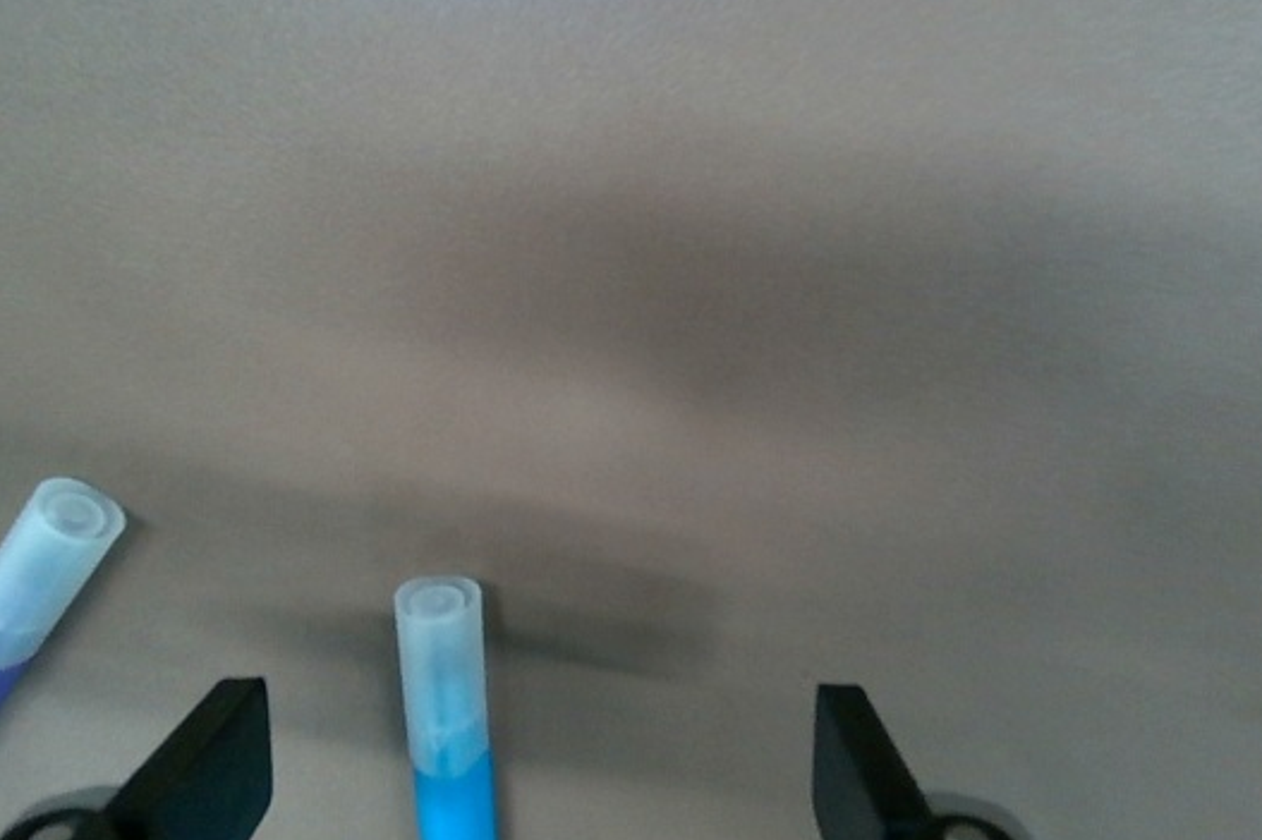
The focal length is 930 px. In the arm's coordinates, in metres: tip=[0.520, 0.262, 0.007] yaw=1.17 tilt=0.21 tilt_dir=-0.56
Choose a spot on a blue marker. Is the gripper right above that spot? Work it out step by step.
Blue marker: at (453, 750)
Spot straight below the gripper: (558, 664)
Gap right in the image ~ -0.020 m
Gap up in the image ~ -0.013 m
Image right, in the arm's axes = (cos(yaw), sin(yaw)) = (cos(1.17), sin(1.17)) = (0.390, 0.921)
Image up, in the arm's axes = (-sin(yaw), cos(yaw)) = (-0.921, 0.390)
Move = gap right * image right + gap up * image up = -0.020 * (0.390, 0.921) + (-0.013) * (-0.921, 0.390) = (0.004, -0.023) m
Target = tip + move = (0.520, 0.262) + (0.004, -0.023) = (0.524, 0.239) m
Length of the move = sqrt(0.004**2 + (-0.023)**2) = 0.023 m
Lined up (within 0.02 m)? 0.023 >= 0.02, so no
